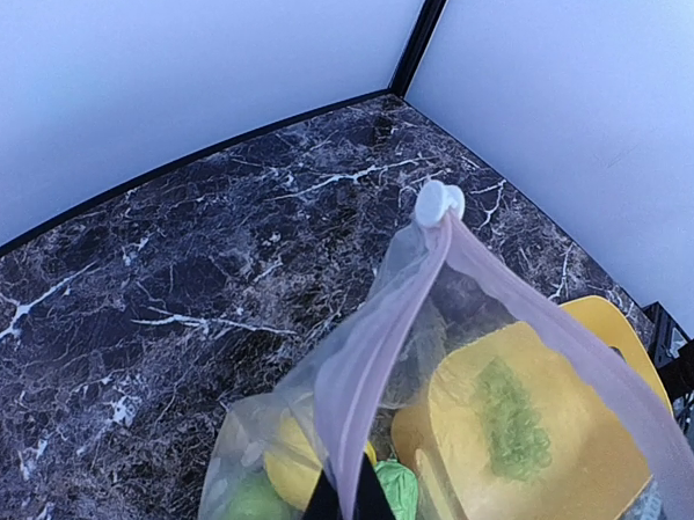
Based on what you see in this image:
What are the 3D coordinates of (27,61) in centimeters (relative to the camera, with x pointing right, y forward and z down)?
(-30.9, 26.3, -19.2)

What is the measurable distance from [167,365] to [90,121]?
289 millimetres

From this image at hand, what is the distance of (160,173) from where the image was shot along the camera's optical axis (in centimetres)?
48.4

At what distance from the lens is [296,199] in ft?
1.70

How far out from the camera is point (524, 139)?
2.307 feet

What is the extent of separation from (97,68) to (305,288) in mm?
341

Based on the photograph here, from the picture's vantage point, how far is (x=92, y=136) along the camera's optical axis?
1.266 feet

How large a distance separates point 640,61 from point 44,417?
3.041 feet

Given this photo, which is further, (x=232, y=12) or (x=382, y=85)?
(x=382, y=85)

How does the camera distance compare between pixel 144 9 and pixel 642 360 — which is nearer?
pixel 144 9

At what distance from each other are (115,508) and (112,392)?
11.0cm

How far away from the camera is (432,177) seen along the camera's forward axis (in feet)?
2.08

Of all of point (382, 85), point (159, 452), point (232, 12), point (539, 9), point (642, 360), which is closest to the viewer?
point (159, 452)

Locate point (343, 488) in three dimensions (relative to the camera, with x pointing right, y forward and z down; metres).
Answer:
(-0.001, 0.073, 0.047)

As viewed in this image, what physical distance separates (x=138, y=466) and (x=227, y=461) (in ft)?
0.27

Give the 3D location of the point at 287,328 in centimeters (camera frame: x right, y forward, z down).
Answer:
(-6.1, 40.7, 7.1)

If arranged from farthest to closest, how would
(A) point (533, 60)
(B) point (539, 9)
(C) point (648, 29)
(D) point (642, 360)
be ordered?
(A) point (533, 60) > (B) point (539, 9) > (C) point (648, 29) > (D) point (642, 360)

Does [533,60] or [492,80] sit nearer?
[533,60]

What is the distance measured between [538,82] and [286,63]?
0.45 metres

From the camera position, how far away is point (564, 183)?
26.90 inches

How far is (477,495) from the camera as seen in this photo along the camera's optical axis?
0.34 meters

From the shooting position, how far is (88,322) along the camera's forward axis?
34.1 cm

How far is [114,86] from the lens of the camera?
14.43 inches
